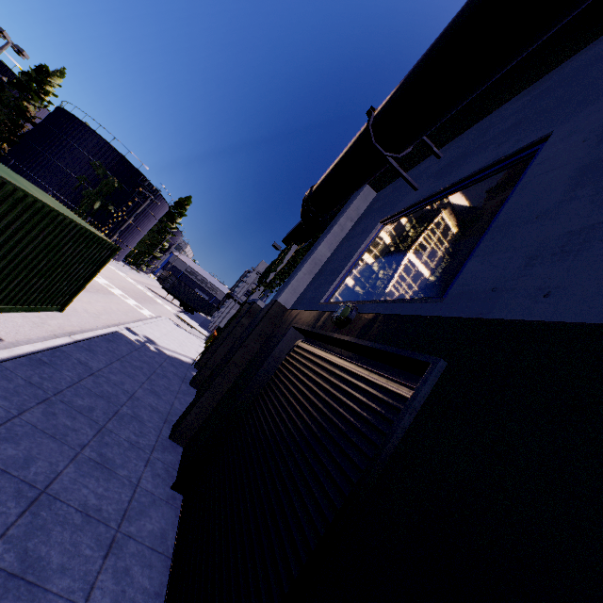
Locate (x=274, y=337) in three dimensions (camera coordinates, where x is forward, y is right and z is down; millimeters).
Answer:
(8344, -743, 1004)

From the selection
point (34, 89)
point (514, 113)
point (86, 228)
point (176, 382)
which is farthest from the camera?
point (34, 89)

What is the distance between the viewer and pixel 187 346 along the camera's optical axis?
22641mm

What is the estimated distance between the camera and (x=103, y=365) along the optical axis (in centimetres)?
979

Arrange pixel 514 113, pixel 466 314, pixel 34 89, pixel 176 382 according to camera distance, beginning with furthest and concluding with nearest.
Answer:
1. pixel 34 89
2. pixel 176 382
3. pixel 514 113
4. pixel 466 314

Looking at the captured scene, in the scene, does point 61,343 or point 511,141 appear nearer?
point 511,141

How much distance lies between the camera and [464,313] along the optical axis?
9.11ft

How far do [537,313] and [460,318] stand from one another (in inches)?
26.0

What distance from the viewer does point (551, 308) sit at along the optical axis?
2086 millimetres

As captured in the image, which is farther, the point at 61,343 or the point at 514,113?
the point at 61,343

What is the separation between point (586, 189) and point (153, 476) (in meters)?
8.33

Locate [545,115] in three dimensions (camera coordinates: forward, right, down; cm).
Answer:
(405, 328, -250)

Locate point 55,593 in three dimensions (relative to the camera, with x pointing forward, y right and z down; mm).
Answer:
(3467, -2833, 3353)

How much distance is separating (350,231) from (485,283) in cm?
708

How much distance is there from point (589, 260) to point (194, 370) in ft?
58.7

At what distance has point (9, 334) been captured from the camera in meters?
8.24

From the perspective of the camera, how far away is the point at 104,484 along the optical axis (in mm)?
5379

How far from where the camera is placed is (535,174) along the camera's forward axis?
3.32 meters

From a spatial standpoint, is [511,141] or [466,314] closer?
[466,314]

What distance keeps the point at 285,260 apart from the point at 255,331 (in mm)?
11131

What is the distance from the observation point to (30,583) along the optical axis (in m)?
3.39

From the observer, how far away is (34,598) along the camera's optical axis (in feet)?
10.8

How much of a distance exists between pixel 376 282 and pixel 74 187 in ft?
155
